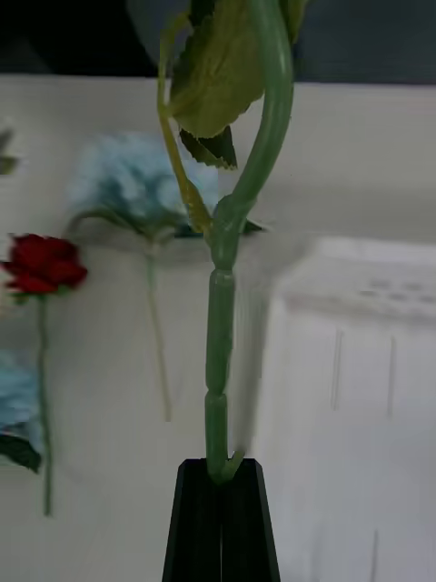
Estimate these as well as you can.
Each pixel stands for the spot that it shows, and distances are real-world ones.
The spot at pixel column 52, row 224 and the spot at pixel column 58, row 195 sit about 1.4 in from each other.
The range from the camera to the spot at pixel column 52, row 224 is 17.1 in.
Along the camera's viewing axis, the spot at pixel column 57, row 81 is 18.3 in out.
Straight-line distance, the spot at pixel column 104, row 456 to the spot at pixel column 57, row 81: 18.5 in.
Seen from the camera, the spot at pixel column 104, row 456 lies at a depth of 15.0 in.
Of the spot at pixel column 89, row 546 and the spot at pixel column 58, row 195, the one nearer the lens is the spot at pixel column 89, row 546.
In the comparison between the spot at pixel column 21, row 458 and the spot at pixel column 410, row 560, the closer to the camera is the spot at pixel column 410, row 560.
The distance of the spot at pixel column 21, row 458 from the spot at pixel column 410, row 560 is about 15.3 in.
